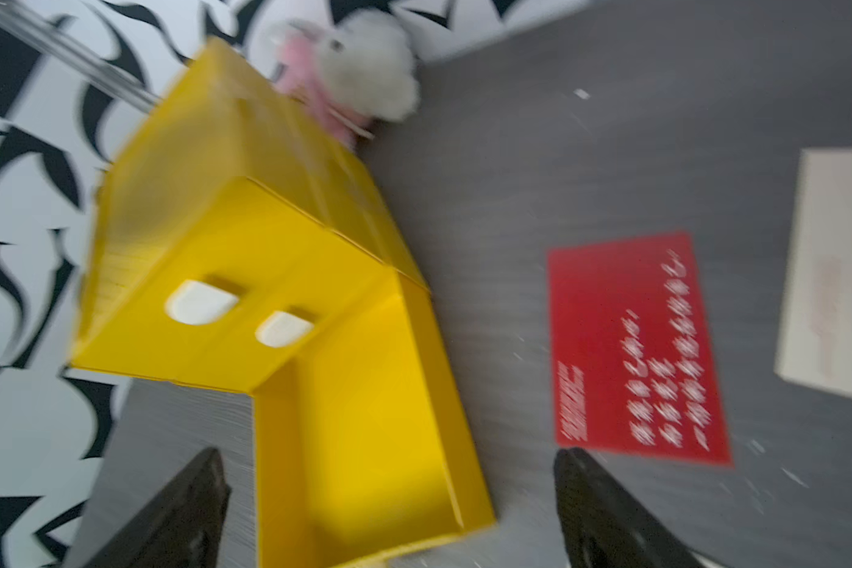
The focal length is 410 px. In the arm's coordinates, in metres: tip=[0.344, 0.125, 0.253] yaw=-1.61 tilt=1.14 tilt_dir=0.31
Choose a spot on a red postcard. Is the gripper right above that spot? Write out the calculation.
Red postcard: pixel (635, 386)
Where the gripper would land: (627, 497)
Gap right in the picture ≈ 0.021 m
Gap up in the picture ≈ 0.060 m
Picture right, in the arm's axes = (cos(yaw), sin(yaw)) = (cos(-1.61), sin(-1.61)) = (-0.039, -0.999)
Picture up, in the arm's axes = (-sin(yaw), cos(yaw)) = (0.999, -0.039)
Move = gap right * picture right + gap up * picture up = 0.021 * (-0.039, -0.999) + 0.060 * (0.999, -0.039) = (0.059, -0.023) m
Goal = tip + move = (0.344, 0.125) + (0.059, -0.023) = (0.403, 0.102) m
Length of the move = sqrt(0.059^2 + (-0.023)^2) = 0.063 m
Lined up (within 0.02 m)? 0.063 >= 0.02, so no
